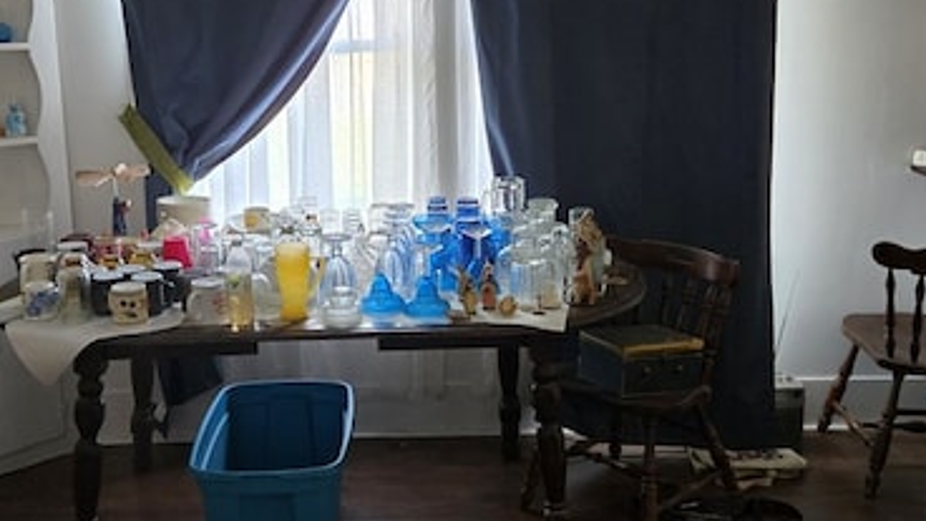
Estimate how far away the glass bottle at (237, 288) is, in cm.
289.5
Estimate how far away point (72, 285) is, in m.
2.980
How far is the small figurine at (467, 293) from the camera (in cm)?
292.6
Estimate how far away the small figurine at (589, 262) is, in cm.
306.4
